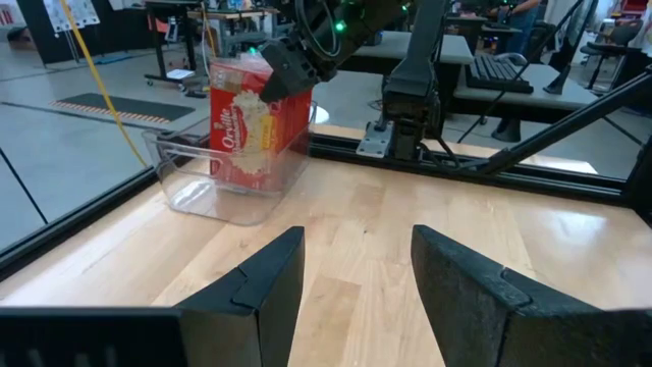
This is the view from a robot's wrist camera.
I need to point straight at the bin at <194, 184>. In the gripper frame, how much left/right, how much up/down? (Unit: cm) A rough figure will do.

20 centimetres to the left; 10 centimetres down

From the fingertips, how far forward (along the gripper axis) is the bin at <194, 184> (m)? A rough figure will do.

0.34 metres

